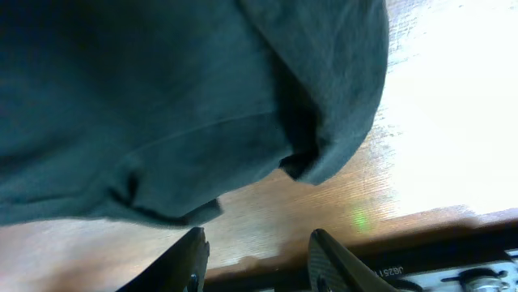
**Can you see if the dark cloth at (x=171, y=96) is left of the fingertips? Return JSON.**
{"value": true}

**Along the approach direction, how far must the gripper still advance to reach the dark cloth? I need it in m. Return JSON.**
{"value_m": 0.083}

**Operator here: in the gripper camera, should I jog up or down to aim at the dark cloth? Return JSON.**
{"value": "up"}

